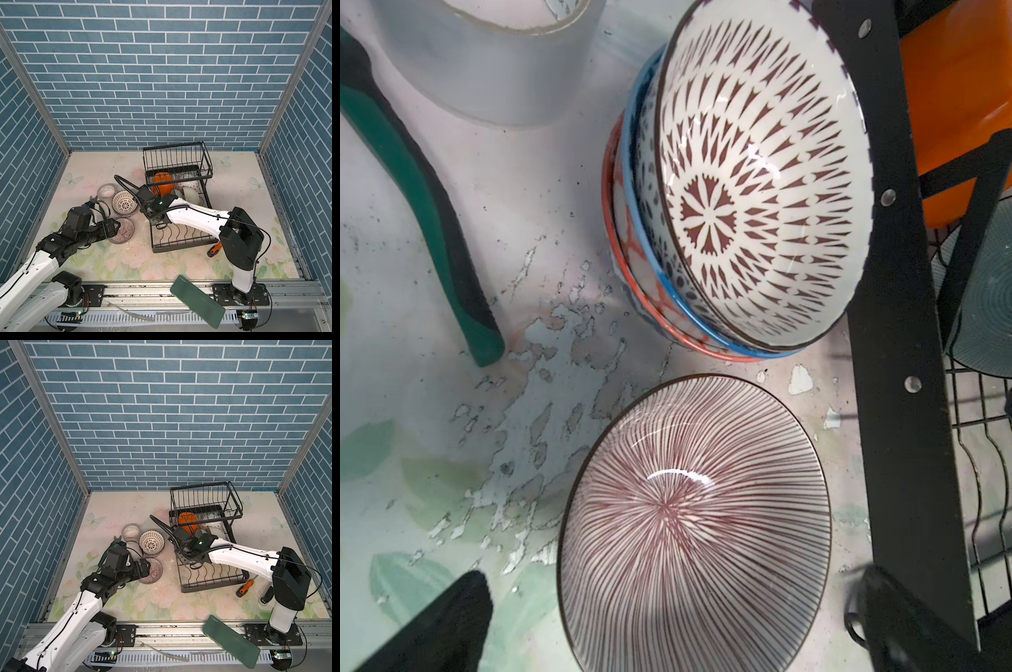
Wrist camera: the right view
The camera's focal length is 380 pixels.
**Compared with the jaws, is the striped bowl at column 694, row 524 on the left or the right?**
right

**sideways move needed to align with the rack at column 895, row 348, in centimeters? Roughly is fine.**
12 centimeters right

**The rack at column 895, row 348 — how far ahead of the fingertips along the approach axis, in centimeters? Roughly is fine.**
12 centimeters

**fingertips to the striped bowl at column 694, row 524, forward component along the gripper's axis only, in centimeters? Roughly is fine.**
7 centimeters

